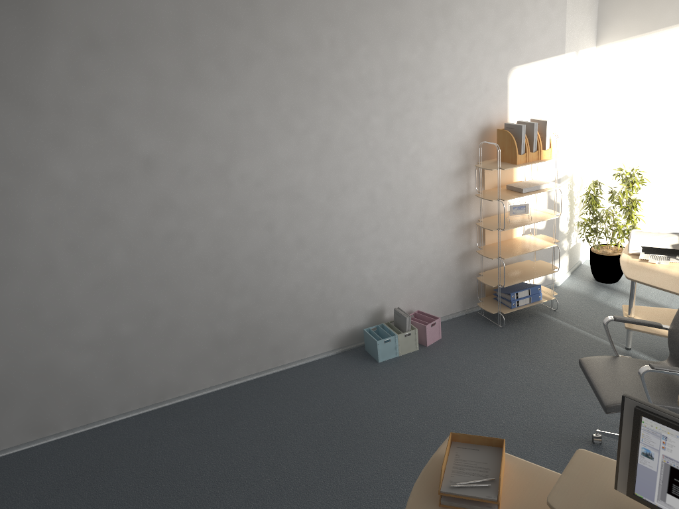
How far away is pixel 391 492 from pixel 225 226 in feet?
6.91

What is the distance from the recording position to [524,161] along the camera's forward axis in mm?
4672

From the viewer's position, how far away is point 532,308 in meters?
5.31

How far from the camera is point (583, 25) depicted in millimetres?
5214

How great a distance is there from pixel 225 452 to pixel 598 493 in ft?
8.09

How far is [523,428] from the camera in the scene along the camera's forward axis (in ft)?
12.4

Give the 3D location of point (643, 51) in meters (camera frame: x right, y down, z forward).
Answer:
(2.74, -1.83, 5.31)

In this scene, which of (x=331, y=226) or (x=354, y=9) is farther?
(x=331, y=226)

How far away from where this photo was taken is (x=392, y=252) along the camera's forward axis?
4.86 metres

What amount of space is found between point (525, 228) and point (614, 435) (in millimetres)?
2279

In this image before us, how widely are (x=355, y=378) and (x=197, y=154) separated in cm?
203

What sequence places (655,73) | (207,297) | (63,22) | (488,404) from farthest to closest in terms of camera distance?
1. (655,73)
2. (207,297)
3. (488,404)
4. (63,22)

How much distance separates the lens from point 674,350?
3.33m

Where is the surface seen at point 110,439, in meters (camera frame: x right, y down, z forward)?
(-1.59, 1.28, 4.08)

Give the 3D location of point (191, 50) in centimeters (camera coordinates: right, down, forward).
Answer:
(-95, -132, 379)

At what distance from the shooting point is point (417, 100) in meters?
4.55

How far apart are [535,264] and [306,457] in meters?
2.78

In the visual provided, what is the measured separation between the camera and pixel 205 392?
4500 millimetres

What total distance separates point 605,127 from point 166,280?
14.3 ft

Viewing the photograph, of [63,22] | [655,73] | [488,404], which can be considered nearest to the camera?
[63,22]

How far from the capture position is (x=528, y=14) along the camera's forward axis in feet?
15.5

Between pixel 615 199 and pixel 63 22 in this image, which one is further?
pixel 615 199

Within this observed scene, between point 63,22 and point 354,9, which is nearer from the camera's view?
point 63,22
